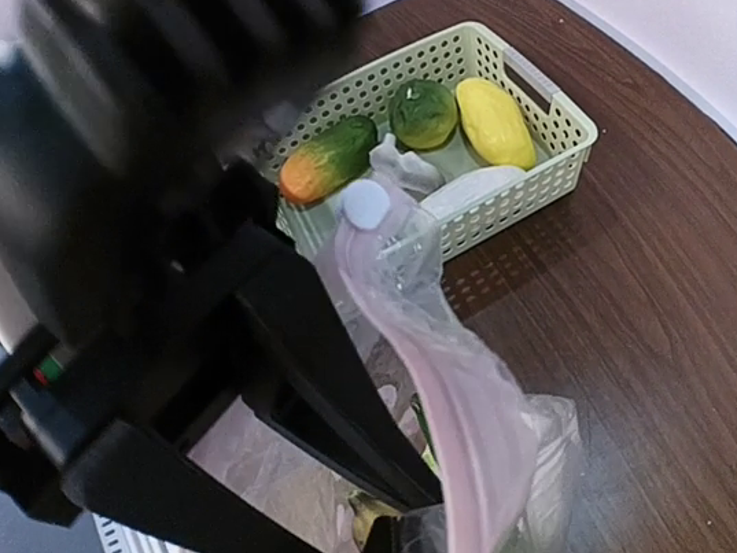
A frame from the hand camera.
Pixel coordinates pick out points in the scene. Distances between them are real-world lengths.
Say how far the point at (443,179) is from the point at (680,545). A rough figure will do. About 40 centimetres apart.
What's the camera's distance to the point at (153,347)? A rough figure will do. The point at (153,347) sits about 8 centimetres away.
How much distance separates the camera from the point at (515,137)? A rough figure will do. Roughly 41 centimetres from the viewpoint.
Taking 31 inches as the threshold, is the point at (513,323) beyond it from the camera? No.
